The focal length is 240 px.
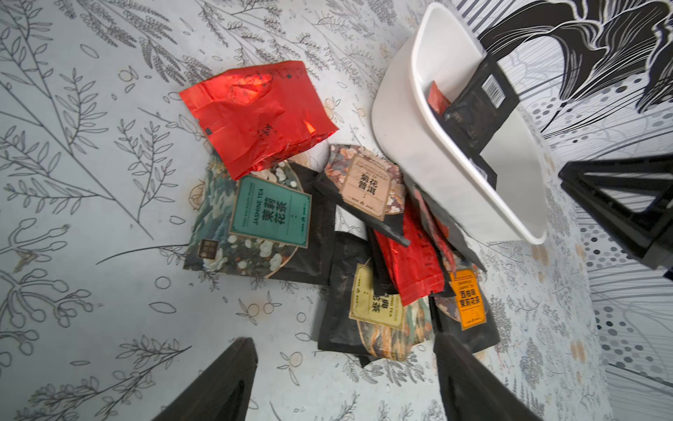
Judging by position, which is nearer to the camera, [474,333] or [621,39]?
[474,333]

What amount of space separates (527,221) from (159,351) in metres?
0.36

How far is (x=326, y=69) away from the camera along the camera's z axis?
21.8cm

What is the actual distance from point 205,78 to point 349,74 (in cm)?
13.5

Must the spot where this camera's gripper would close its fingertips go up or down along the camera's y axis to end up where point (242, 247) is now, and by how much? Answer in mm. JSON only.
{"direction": "up", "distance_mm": 31}

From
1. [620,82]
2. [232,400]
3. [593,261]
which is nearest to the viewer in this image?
[232,400]

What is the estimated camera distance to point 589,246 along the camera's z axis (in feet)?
2.10

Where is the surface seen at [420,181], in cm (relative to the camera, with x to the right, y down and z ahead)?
(8.2, -2.8, 24.0)

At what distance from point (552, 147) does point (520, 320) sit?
55.9 cm

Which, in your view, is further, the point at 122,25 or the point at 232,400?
the point at 122,25

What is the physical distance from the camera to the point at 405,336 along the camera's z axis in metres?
0.19

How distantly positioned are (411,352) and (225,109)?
0.22 metres

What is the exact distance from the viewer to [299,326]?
152mm

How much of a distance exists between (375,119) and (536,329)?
375 mm

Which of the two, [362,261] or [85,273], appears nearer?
[85,273]

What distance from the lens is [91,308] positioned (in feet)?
0.34

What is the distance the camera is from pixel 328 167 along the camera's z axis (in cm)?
17.9

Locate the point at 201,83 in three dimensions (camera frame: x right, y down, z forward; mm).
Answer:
(-79, -69, 136)

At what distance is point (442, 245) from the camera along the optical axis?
20.0 centimetres

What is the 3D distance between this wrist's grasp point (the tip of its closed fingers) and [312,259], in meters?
0.07

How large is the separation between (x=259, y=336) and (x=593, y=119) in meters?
0.83

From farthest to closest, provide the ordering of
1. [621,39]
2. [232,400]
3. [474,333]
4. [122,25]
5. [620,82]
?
[620,82] > [621,39] > [474,333] > [122,25] > [232,400]

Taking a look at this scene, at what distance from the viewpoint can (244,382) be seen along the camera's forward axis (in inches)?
3.42

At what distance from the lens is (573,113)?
0.57 m

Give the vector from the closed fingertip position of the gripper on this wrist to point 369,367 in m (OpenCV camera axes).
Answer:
(0.021, 0.057, 0.079)

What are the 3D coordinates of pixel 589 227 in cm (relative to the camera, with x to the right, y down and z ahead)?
(69.5, 4.0, 65.9)

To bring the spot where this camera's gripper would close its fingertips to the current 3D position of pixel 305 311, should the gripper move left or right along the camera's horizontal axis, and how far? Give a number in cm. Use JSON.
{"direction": "left", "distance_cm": 2.3}
